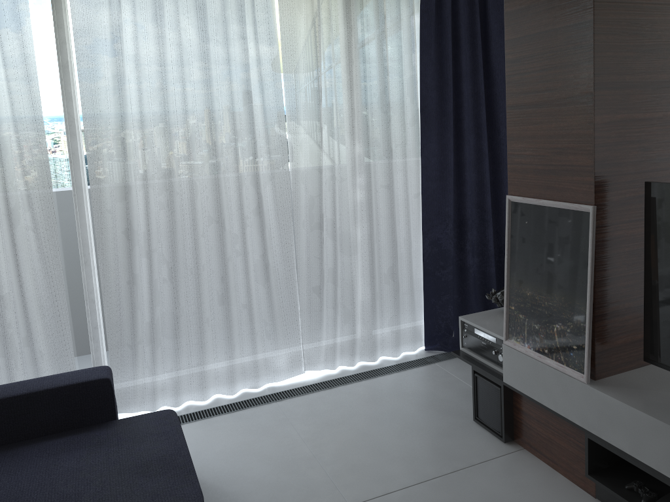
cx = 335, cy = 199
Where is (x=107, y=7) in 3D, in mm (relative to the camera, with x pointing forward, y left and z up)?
(3030, 1192, 1007)

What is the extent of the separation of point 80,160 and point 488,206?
260 centimetres

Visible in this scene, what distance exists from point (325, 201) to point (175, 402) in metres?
1.47

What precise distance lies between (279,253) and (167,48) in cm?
134

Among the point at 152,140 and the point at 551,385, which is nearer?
the point at 551,385

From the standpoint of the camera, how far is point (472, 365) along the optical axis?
2962 mm

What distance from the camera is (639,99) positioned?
88.3 inches

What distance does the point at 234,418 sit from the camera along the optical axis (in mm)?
3193

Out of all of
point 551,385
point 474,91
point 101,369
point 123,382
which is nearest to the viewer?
point 551,385

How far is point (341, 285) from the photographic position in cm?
373

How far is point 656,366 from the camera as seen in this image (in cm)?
238

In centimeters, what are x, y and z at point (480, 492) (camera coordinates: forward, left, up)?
(243, -61, -123)

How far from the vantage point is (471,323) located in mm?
3033

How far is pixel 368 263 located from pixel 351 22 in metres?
1.51

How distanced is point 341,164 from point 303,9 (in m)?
0.96

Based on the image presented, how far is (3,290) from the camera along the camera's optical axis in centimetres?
299

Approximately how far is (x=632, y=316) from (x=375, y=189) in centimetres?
179

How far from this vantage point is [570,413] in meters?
2.35

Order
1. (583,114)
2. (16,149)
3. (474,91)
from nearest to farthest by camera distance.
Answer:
(583,114)
(16,149)
(474,91)

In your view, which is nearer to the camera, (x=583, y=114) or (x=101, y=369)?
(x=583, y=114)

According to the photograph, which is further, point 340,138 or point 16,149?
point 340,138

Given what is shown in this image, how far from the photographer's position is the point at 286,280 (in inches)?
139

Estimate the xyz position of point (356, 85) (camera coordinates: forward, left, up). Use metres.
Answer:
(3.64, -0.13, 0.72)
